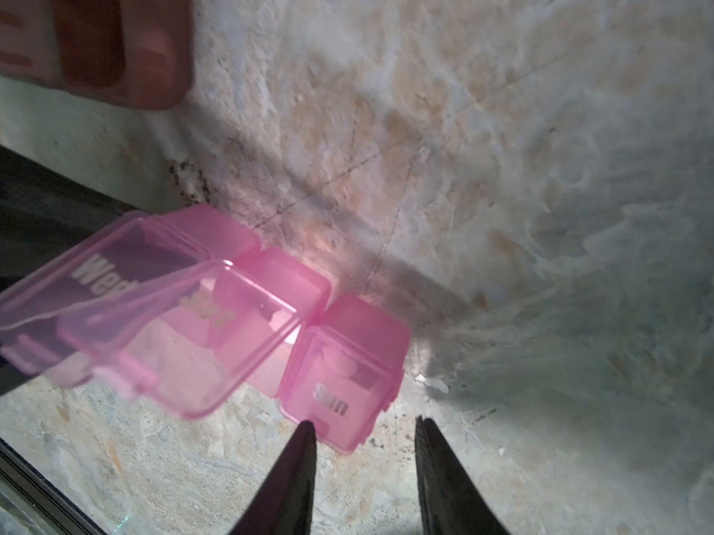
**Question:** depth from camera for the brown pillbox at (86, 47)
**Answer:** 8.6 cm.

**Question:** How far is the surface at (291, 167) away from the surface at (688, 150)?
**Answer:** 9.8 cm.

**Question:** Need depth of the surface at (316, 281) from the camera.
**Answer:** 10.0 cm.

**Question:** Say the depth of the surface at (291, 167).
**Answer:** 9.5 cm.

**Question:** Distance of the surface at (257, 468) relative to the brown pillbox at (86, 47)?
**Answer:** 16.7 cm.

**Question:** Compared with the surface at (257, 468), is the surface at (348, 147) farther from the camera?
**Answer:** Nope.

